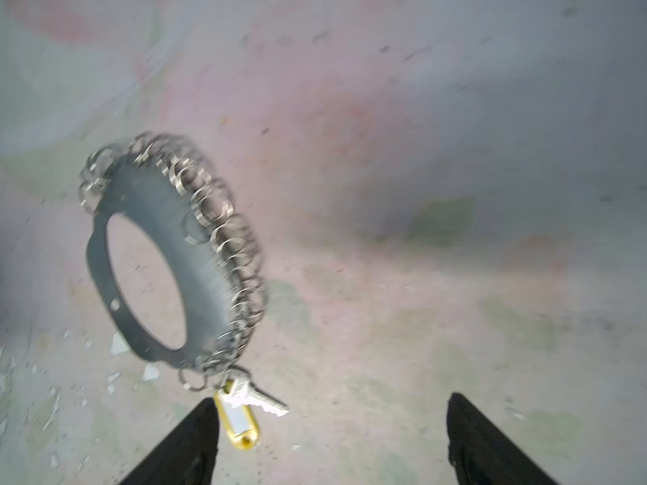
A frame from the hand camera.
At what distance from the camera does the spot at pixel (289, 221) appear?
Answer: about 198 mm
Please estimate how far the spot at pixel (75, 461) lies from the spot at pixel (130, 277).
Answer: about 164 mm
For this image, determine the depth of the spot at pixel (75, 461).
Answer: about 235 mm
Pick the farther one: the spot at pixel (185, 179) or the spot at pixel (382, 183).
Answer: the spot at pixel (185, 179)
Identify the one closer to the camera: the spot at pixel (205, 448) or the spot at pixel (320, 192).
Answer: the spot at pixel (205, 448)
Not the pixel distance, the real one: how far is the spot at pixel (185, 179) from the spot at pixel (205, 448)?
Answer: about 183 mm
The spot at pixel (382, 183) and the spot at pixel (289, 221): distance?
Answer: about 69 mm
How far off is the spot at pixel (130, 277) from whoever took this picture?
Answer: about 225 mm
